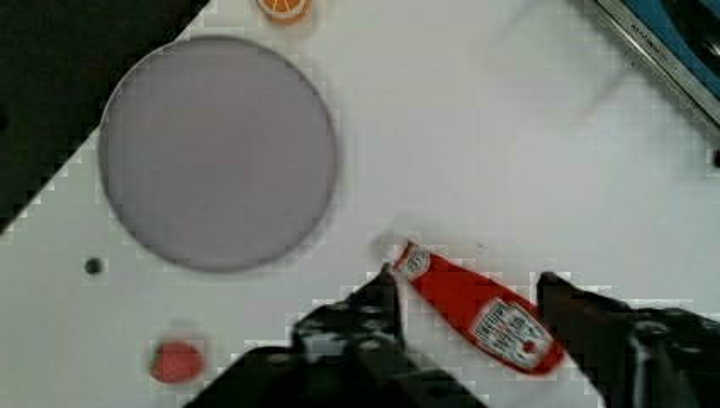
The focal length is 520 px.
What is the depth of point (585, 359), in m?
0.152
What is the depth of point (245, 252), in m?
0.549
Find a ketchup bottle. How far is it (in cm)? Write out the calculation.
Position in the image: (476, 310)
Opposite edges: (397, 258), (560, 360)
Apparent size = sqrt((560 - 397)^2 + (360 - 258)^2) = 192 px
True size ≈ 19.4 cm
Distance from the camera = focal length * true size / apparent size = 520 * 19.4 / 192 = 52.5 cm
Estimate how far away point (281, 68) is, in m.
0.551
